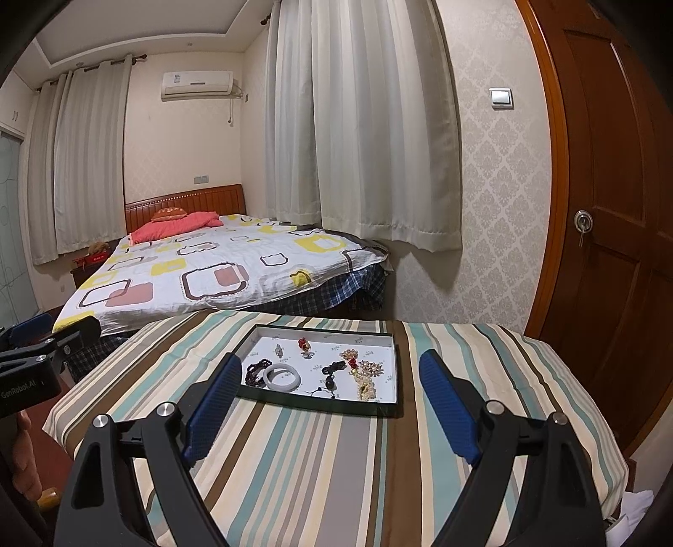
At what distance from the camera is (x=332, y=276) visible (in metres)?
1.086

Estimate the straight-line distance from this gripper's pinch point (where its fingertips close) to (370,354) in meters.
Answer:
0.434

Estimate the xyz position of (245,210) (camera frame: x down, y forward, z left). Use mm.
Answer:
(-907, 2805, 959)

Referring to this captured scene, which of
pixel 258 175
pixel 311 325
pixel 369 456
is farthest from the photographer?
pixel 258 175

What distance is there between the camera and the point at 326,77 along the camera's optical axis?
1.061 meters

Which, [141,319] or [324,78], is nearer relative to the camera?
[141,319]

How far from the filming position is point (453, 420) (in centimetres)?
7.7

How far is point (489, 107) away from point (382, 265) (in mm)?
865

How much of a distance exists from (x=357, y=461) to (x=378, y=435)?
5.8cm

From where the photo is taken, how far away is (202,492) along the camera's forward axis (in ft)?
0.773

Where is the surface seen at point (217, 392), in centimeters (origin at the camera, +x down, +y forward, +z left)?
(4.1, 8.8, 4.3)

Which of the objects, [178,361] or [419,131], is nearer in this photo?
[178,361]

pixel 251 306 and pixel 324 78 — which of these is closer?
pixel 251 306

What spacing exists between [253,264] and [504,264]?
3.243 feet

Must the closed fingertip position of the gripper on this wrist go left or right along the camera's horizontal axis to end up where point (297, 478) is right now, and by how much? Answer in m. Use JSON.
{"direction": "left", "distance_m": 0.043}

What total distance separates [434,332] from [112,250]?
2.818 m

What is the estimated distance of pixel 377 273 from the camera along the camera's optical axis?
122.5cm

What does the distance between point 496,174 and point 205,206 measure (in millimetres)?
2701

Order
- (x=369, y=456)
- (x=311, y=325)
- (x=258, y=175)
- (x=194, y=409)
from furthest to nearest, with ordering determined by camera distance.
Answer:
1. (x=258, y=175)
2. (x=311, y=325)
3. (x=369, y=456)
4. (x=194, y=409)

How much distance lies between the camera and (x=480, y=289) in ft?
2.865

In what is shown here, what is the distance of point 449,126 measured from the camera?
0.735 metres

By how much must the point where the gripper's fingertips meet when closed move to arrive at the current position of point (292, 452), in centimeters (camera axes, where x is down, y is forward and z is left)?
(20.4, 19.1, 5.4)

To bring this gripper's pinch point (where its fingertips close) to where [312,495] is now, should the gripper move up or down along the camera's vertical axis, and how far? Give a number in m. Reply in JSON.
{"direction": "down", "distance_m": 0.230}

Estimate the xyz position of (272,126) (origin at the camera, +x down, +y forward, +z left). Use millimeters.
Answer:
(-1217, 1640, 421)

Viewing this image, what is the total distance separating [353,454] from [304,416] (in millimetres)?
109

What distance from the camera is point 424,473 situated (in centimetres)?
26.7

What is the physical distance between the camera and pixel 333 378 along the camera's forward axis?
1.562 ft
